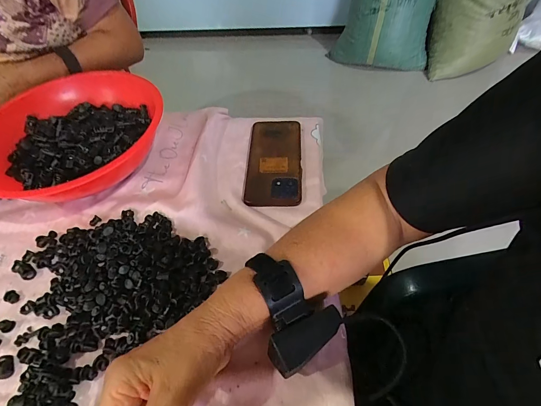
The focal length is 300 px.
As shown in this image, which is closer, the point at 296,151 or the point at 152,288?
the point at 152,288

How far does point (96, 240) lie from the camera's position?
1.181ft

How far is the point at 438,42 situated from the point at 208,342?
1.58 m

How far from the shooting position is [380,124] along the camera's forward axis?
158.3cm

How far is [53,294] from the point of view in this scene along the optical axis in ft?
1.09

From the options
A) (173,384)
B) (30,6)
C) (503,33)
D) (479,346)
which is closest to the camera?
(173,384)

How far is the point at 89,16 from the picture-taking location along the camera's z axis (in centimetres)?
56.3

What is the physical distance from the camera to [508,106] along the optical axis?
0.24 meters

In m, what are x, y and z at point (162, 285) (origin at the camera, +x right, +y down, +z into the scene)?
(-0.115, 0.088, 0.321)

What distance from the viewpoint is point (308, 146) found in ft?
1.51

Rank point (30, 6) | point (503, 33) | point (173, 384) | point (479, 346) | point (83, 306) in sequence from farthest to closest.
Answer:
1. point (503, 33)
2. point (30, 6)
3. point (83, 306)
4. point (479, 346)
5. point (173, 384)

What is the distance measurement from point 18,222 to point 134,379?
317mm

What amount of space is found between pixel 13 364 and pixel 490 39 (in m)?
1.70

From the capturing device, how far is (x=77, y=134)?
0.43m

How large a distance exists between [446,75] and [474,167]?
140.6cm

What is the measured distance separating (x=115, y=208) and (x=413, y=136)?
158.7 centimetres

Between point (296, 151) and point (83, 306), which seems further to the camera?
point (296, 151)

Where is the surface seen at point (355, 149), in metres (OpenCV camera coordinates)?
(0.472, -0.298, 1.680)

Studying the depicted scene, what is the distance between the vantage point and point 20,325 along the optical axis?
320mm

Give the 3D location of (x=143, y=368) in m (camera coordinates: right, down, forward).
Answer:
(-0.091, 0.119, 0.218)

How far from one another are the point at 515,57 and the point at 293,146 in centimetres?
163.6

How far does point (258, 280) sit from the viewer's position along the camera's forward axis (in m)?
0.27

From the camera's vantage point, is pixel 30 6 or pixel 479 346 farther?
pixel 30 6
